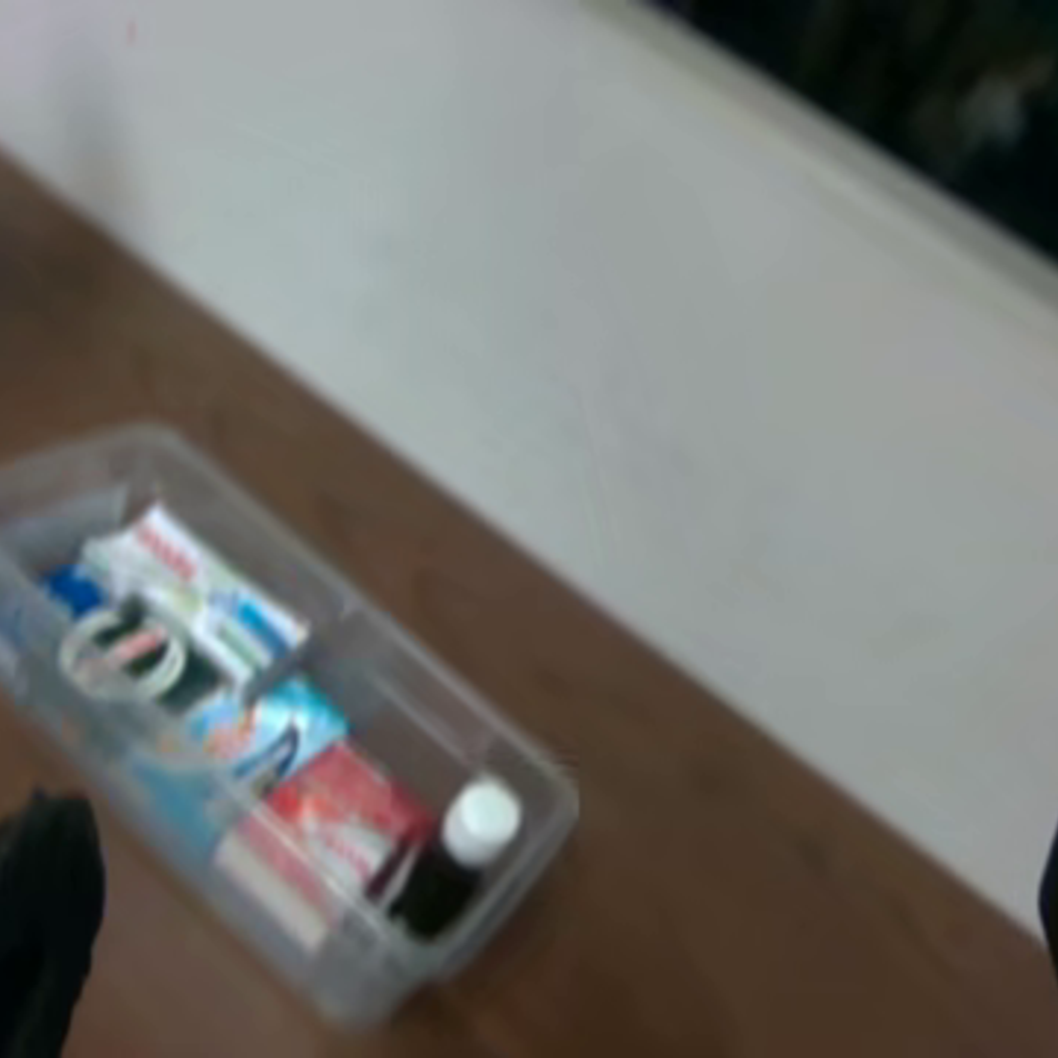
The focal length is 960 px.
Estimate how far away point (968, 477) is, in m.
0.60
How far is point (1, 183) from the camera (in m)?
0.83
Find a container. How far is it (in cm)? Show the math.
Pixel: (60, 498)
Edge pixels: (122, 816), (346, 582)
Span in pixels = √((346 − 122)² + (816 − 582)²) = 324 px
Real span ≈ 15.5 cm
Distance = focal length × real span ÷ span in pixels = 960 × 15.5 ÷ 324 = 45.9 cm
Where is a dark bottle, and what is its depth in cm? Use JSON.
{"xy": [477, 827], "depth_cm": 41.5}
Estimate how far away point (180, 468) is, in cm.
52.5
